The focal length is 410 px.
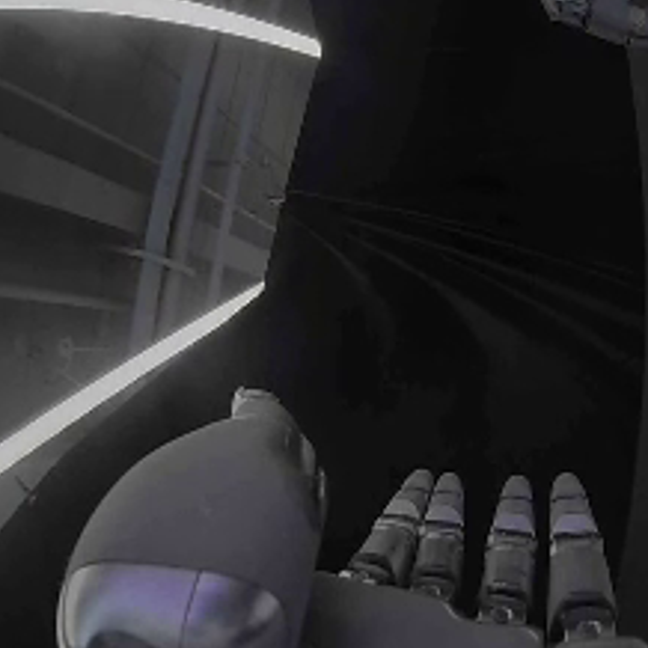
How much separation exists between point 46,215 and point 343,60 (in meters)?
1.617

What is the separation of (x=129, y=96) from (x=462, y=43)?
1.965 meters

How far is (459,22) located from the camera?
1077 millimetres

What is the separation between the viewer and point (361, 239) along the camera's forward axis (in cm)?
134.5

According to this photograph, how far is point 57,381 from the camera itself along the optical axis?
6.578 ft

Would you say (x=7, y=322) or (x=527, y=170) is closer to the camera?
(x=527, y=170)

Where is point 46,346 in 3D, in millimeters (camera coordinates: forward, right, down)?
(1927, -1528, 83)

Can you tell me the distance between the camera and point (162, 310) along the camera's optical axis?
2.332m

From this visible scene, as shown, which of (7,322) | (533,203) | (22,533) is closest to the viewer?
(22,533)

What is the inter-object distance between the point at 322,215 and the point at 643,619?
53.00 inches

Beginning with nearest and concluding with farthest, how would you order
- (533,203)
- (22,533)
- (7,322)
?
(22,533)
(533,203)
(7,322)

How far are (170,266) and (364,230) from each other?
140.8cm

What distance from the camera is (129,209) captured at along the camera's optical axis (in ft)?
7.332

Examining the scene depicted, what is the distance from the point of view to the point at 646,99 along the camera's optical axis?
403 mm

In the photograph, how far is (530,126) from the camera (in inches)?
40.46

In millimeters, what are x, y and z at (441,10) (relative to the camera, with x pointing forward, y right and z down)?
(1094, 359, -783)

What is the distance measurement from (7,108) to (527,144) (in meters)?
2.242

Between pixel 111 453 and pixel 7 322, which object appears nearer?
pixel 111 453

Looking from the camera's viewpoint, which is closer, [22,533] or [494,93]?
[22,533]

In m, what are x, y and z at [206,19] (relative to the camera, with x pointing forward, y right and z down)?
(1.692, -0.558, -1.164)

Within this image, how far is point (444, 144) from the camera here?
1.203 meters

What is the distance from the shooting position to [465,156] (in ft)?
3.822

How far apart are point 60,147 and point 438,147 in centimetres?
189.8
